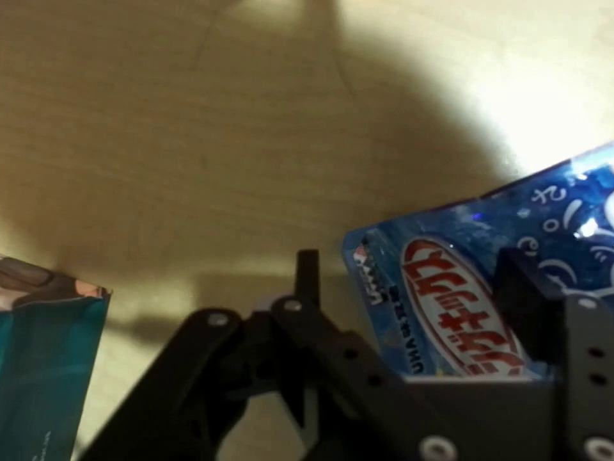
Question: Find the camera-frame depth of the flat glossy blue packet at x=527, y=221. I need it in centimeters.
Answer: About 18.0cm.

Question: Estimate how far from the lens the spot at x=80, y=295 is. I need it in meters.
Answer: About 0.207m.

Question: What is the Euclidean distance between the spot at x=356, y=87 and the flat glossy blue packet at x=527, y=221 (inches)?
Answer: About 3.5in.

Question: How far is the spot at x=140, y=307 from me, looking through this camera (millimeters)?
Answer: About 218mm.

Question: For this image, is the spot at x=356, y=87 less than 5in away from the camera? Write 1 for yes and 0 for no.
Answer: 0

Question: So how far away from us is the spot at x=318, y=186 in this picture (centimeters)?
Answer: About 20.0cm.

